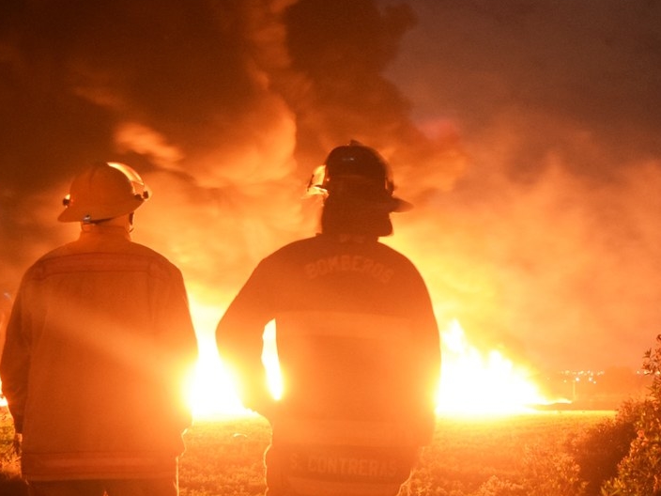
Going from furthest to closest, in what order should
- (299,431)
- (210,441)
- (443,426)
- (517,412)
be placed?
(517,412) > (443,426) > (210,441) > (299,431)

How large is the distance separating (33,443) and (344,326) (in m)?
1.34

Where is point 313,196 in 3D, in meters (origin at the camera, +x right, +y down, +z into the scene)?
(-0.07, -0.22, 4.10)

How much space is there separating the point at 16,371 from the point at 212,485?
1202 centimetres

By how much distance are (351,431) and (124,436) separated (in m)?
0.97

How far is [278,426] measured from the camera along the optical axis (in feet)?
12.3

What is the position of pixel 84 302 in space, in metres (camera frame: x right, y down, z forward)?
(-1.02, 0.23, 4.11)

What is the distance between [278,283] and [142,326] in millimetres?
659

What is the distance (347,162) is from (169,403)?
4.13ft

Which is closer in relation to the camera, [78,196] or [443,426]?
[78,196]

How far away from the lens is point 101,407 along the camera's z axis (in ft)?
13.0

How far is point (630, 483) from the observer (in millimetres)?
8045

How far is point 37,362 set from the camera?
4127 millimetres

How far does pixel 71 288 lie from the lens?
4135mm

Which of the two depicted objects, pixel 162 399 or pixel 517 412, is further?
pixel 517 412

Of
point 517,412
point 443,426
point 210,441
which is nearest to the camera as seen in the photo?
point 210,441

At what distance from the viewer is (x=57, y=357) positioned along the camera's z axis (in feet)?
13.4

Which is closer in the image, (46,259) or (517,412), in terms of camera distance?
(46,259)

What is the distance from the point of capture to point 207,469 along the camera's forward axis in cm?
1800

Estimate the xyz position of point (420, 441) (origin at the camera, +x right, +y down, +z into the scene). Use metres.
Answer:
(0.36, 0.77, 3.72)

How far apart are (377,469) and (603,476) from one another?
899 cm

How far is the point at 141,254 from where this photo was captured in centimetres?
419

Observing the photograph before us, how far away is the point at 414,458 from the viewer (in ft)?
12.1
